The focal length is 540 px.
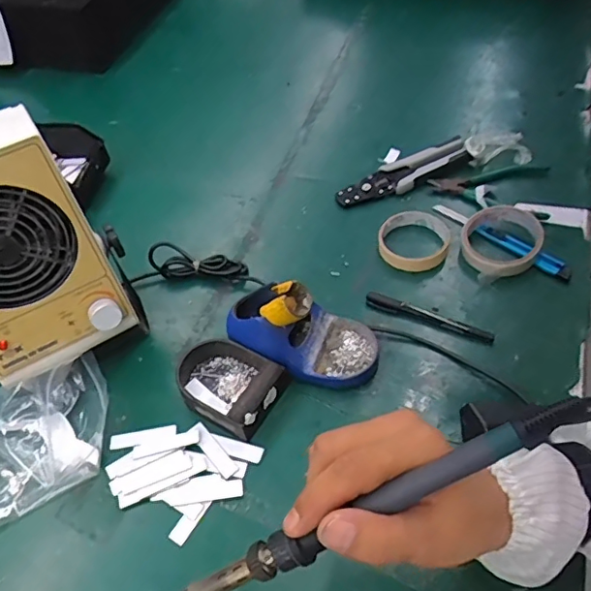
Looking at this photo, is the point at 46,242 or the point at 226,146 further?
the point at 226,146

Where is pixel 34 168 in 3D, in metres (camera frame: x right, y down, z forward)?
(-0.207, -0.101, 0.431)

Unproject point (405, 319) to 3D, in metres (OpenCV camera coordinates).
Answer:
(0.117, 0.025, 0.580)

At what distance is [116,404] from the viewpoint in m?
0.544

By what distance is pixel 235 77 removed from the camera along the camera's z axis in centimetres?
91.3

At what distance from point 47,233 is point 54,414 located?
17.7 centimetres

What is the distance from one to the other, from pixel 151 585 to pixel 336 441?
0.258 meters

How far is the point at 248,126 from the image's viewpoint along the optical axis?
0.872m

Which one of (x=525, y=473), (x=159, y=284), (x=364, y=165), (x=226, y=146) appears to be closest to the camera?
(x=525, y=473)

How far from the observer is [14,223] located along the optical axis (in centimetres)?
45.2

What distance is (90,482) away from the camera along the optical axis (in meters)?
0.498

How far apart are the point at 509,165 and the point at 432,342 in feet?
1.017

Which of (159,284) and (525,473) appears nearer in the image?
(525,473)

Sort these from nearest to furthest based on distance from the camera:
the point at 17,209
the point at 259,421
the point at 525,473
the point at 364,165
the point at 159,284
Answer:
the point at 525,473 → the point at 17,209 → the point at 259,421 → the point at 159,284 → the point at 364,165

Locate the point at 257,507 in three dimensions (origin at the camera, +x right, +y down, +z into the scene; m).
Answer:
(-0.033, 0.183, 0.471)

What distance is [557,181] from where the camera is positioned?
689 millimetres

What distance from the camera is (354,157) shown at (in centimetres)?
73.2

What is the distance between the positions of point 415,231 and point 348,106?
285mm

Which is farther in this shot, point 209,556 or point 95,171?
point 95,171

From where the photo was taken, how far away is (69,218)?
46.8 cm

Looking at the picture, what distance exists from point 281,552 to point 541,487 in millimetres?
156

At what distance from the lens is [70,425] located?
53.0 centimetres
